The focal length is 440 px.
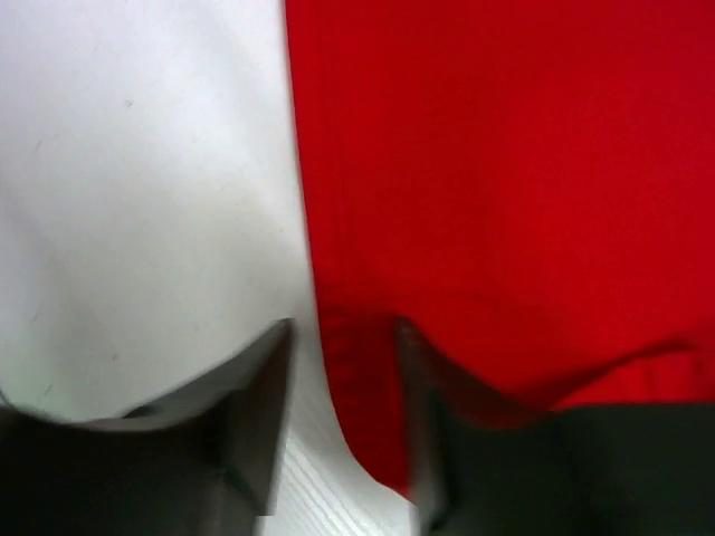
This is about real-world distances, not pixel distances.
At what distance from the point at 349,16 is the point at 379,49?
15 millimetres

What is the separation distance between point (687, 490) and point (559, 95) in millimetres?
146

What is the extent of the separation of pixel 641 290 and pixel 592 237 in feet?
0.086

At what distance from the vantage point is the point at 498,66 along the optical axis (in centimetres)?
14.7

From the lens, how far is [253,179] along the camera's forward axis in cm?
15.0

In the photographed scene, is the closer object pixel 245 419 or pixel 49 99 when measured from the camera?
pixel 245 419

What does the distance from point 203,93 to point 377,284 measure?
0.087 meters

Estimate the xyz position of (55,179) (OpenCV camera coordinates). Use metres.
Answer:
(-0.104, -0.031, 0.149)

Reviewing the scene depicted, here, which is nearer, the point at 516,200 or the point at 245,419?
the point at 245,419

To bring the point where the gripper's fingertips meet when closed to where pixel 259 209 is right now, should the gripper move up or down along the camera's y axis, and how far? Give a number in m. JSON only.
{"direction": "up", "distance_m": 0.040}

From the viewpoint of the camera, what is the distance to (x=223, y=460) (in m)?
0.071

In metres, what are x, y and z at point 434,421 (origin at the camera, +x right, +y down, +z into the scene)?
(0.012, 0.024, 0.071)

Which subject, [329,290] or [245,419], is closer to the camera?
[245,419]

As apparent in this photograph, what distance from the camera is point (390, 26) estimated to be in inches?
5.75

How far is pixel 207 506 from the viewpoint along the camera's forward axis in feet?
0.217

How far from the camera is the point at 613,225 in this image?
14.9 cm

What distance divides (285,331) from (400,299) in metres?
0.041

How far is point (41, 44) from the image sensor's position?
0.481 ft

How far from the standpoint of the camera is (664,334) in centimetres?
15.3

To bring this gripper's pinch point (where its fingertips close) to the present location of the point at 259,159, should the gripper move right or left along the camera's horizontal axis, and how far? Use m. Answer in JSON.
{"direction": "left", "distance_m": 0.029}

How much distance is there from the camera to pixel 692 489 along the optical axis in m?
0.030

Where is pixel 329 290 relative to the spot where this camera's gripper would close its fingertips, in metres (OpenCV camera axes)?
(-0.005, -0.013, 0.000)

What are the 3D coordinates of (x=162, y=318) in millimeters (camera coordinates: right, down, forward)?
(-68, 16, 151)

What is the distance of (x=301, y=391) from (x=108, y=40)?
5.34 inches

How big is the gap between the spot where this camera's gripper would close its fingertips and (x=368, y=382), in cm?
2.0
